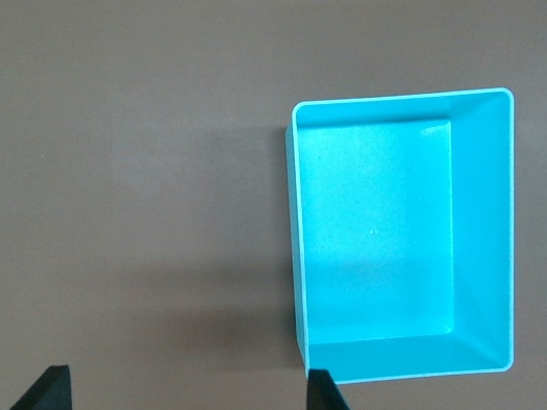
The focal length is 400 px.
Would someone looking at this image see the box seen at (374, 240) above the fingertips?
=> yes
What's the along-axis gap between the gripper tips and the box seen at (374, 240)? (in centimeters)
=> 38.2 centimeters
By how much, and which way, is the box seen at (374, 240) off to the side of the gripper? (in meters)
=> right 0.225 meters
